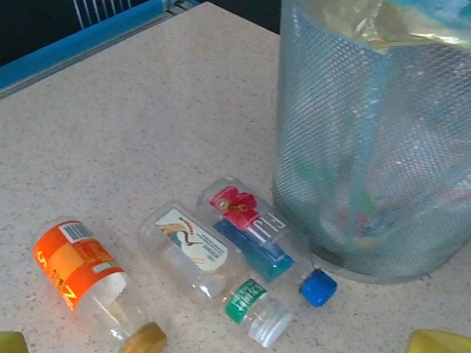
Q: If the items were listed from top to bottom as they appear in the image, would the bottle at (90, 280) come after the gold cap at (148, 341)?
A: no
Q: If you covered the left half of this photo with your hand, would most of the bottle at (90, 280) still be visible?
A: no
